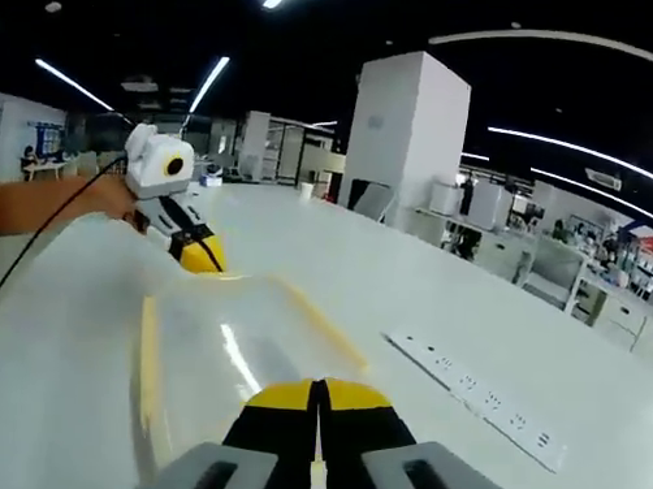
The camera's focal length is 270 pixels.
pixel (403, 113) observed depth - 109 in
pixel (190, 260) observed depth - 10 in
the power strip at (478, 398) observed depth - 10 in
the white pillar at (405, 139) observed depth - 109 in
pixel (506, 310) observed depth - 20 in
